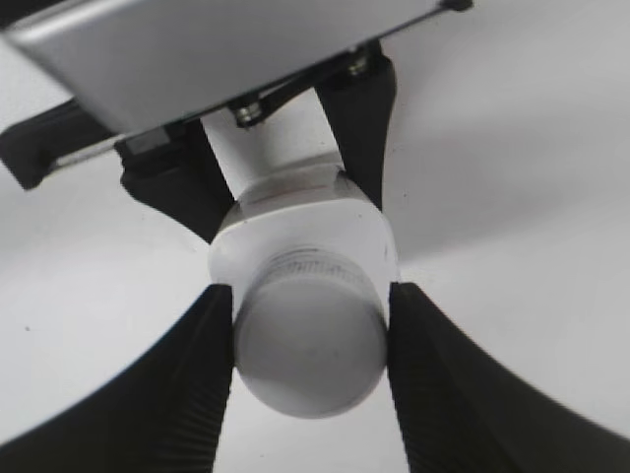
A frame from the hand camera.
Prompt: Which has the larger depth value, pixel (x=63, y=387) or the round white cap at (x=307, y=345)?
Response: Pixel (x=63, y=387) is further away.

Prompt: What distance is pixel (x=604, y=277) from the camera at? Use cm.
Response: I'd estimate 24.3cm.

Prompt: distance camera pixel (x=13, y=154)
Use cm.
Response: Somewhere near 15.0cm.

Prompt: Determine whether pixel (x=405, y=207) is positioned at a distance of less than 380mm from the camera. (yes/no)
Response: yes

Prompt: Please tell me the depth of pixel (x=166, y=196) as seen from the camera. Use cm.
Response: It's 15.5cm away.

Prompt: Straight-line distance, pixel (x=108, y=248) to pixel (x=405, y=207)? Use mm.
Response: 149mm

